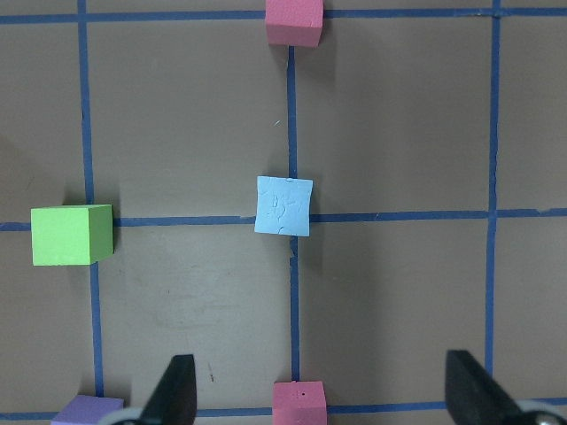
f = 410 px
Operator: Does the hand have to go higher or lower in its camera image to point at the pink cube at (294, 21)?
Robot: up
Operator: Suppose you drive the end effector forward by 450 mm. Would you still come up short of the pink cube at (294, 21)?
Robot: no
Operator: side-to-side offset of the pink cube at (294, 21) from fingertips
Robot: 6 mm left
